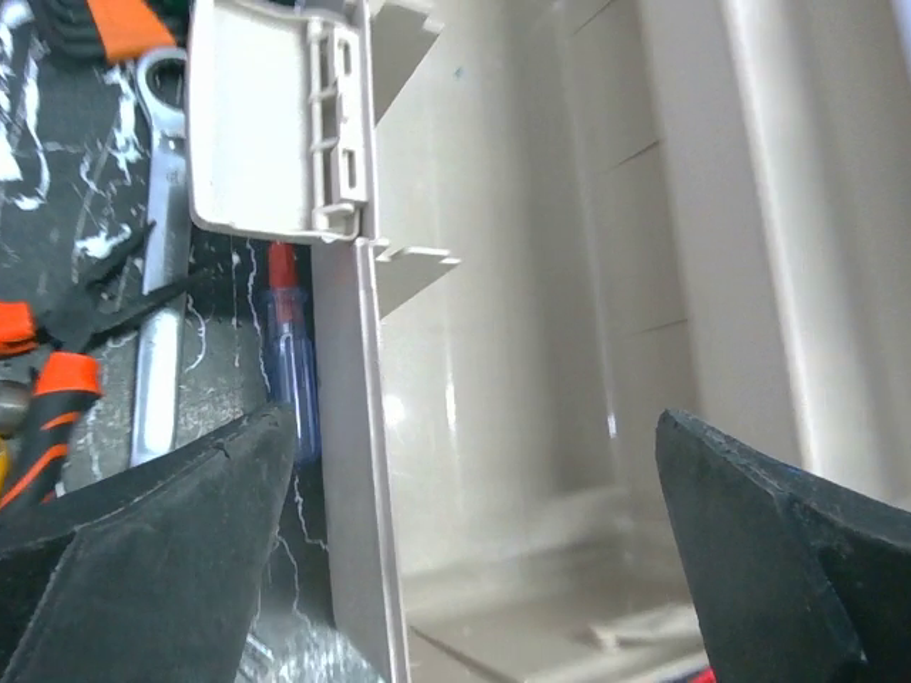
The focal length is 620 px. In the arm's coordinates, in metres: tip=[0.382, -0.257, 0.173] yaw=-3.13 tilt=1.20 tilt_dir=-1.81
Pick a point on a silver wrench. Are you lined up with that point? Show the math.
Silver wrench: pixel (157, 379)
Spot straight below the gripper: (372, 442)
Offset right in the image ≈ -0.060 m
Offset up in the image ≈ 0.031 m
Image right, in the arm's axes = (cos(yaw), sin(yaw)) = (cos(-3.13), sin(-3.13)) = (-1.000, -0.012)
Image up, in the arm's axes = (-sin(yaw), cos(yaw)) = (0.012, -1.000)
Move = offset right × image right + offset up × image up = -0.060 × (-1.000, -0.012) + 0.031 × (0.012, -1.000) = (0.060, -0.030) m
Goal = tip + move = (0.382, -0.257) + (0.060, -0.030) = (0.442, -0.287) m
Distance to move = √(0.060² + (-0.030)²) = 0.067 m
Lined up (within 0.02 m)? 0.067 ≥ 0.02, so no
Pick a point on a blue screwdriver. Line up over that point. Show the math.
Blue screwdriver: pixel (295, 377)
Spot straight below the gripper: (372, 442)
Offset right in the image ≈ -0.004 m
Offset up in the image ≈ 0.036 m
Image right, in the arm's axes = (cos(yaw), sin(yaw)) = (cos(-3.13), sin(-3.13)) = (-1.000, -0.012)
Image up, in the arm's axes = (-sin(yaw), cos(yaw)) = (0.012, -1.000)
Move = offset right × image right + offset up × image up = -0.004 × (-1.000, -0.012) + 0.036 × (0.012, -1.000) = (0.004, -0.036) m
Goal = tip + move = (0.382, -0.257) + (0.004, -0.036) = (0.386, -0.293) m
Distance to move = √(0.004² + (-0.036)²) = 0.036 m
Lined up to begin with (within 0.02 m)? 0.036 ≥ 0.02, so no
